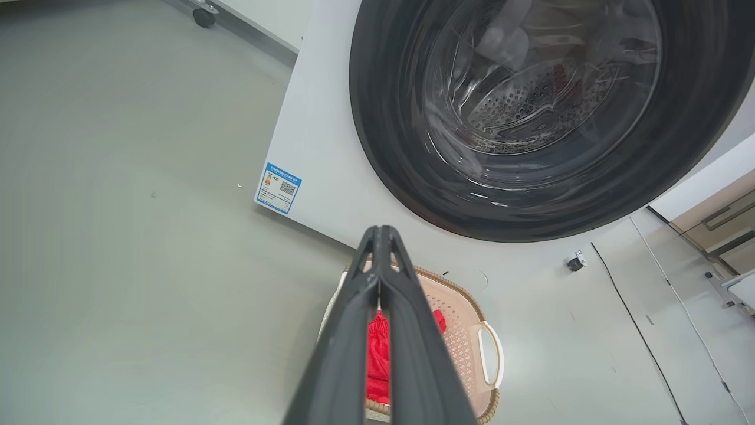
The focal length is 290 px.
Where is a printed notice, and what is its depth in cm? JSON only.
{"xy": [279, 188], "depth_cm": 56.6}
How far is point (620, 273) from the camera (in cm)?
167.3
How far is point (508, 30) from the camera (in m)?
0.36
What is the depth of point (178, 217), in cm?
52.5
